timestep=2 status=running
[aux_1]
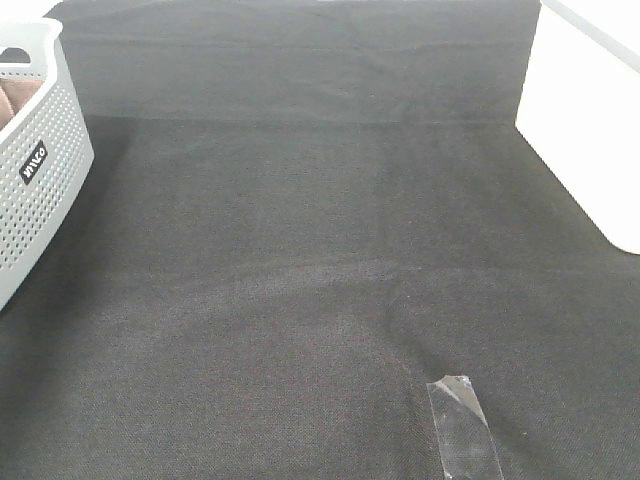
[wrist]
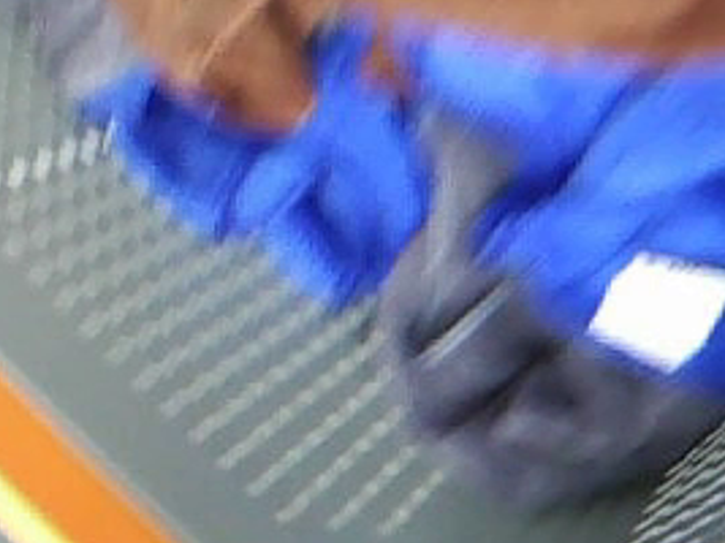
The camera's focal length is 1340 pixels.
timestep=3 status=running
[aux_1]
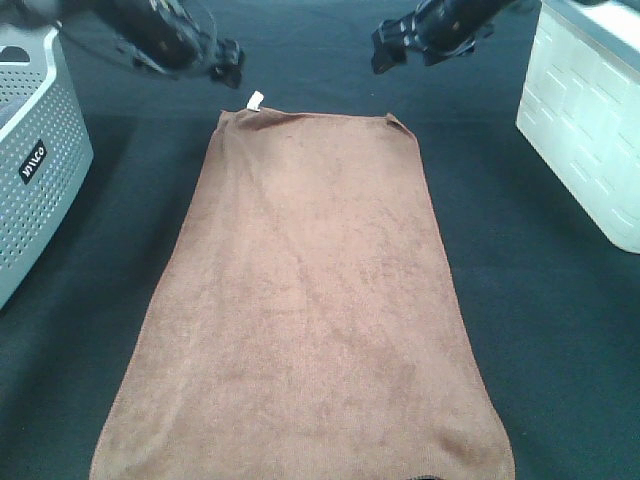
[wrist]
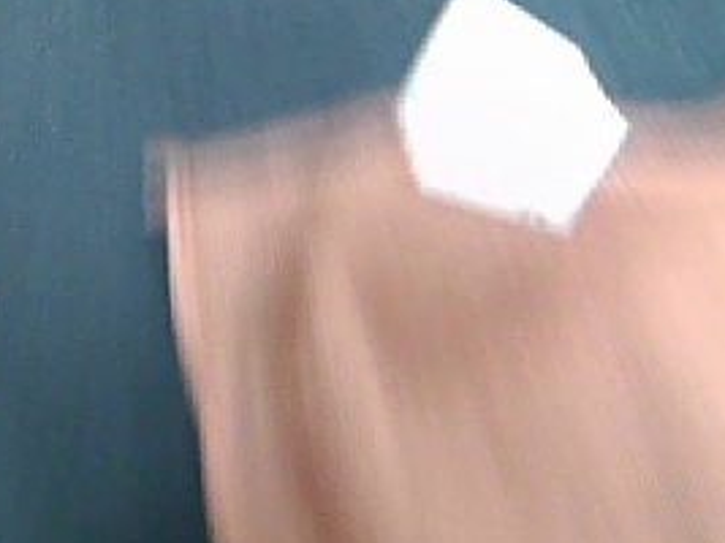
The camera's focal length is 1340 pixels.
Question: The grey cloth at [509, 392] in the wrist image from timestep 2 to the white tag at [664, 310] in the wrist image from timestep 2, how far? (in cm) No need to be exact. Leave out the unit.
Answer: 6

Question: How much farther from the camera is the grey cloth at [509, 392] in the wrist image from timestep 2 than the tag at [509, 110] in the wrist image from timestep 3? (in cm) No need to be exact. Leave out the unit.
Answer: 12

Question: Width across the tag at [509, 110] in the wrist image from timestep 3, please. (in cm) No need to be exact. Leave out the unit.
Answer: 4

